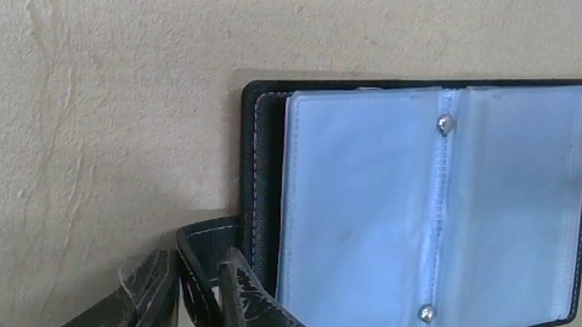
**Is the card holder at pixel (423, 232) on the left or right of the gripper as seen in the photo?
A) left
B) right**
B)

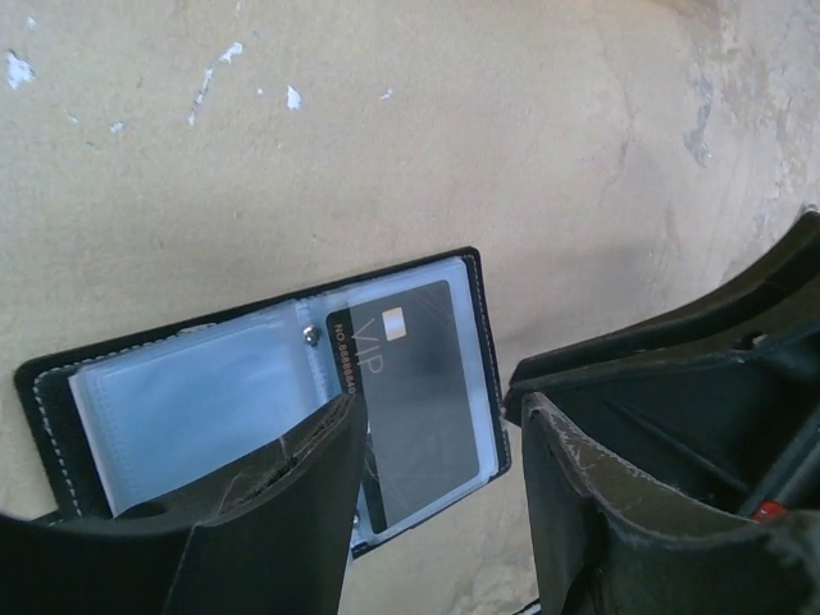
**Is the black card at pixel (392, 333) on the left or right of the gripper as seen in the photo?
A) left
B) right**
A)

